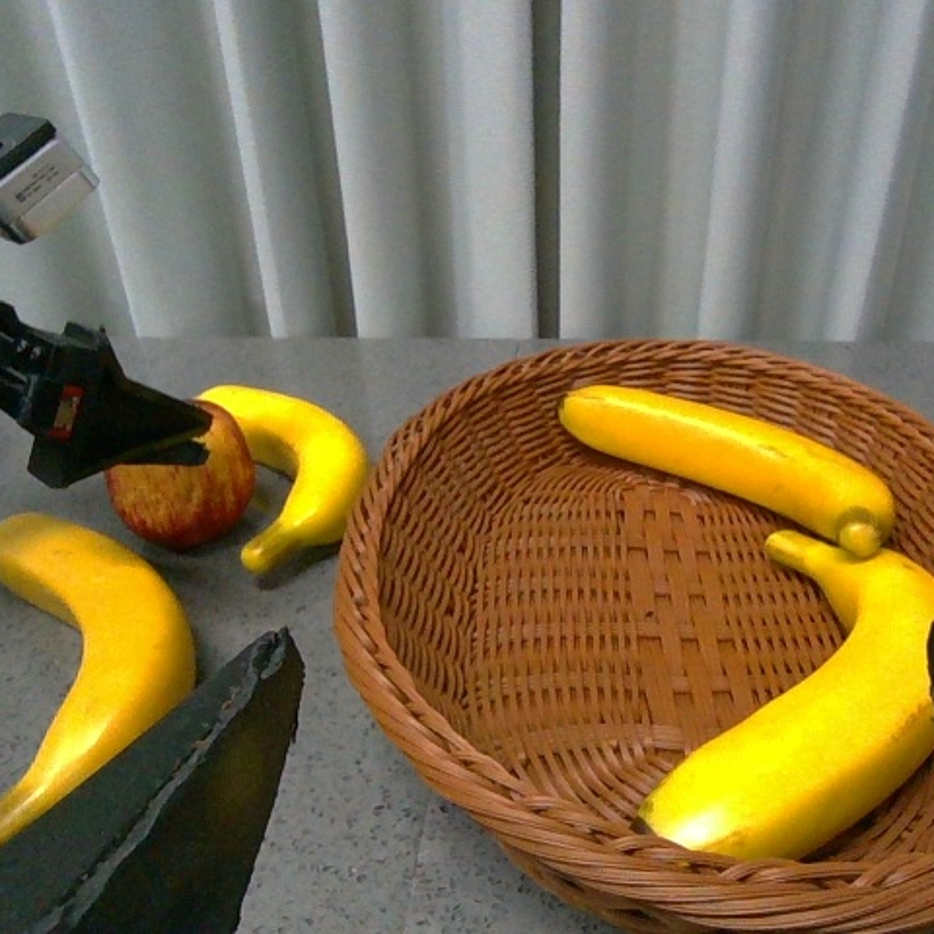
<question>From the wrist camera's view, which side of the apple faces toward the gripper: right or left?</question>
<answer>right</answer>
<question>If only the gripper can be moved, which way, right or left, should it go in the camera image to line up with the apple?</question>
<answer>left</answer>
<question>For the longest reach from an image edge to the yellow banana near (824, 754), should the arm enter from the left or right edge?</question>
<answer>left</answer>
